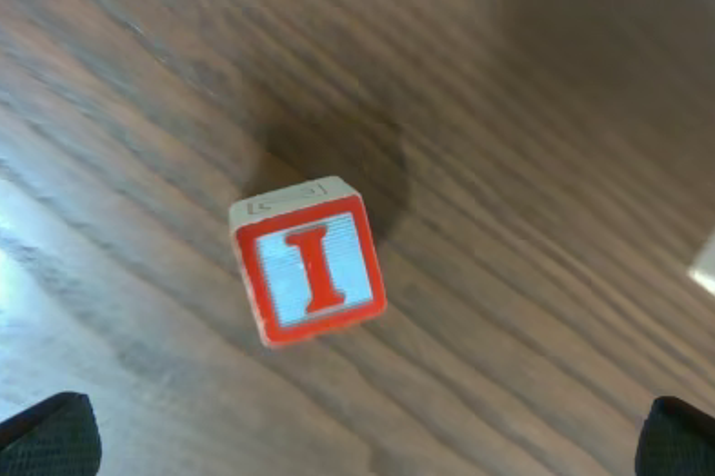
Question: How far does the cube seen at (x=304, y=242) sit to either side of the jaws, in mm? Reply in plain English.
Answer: The lateral move that lines the hand up with the cube seen at (x=304, y=242) is 12 millimeters left.

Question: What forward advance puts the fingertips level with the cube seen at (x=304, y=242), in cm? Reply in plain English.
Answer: Moving straight along its axis, the tool tip reaches the level of the cube seen at (x=304, y=242) after 4.5 centimeters.

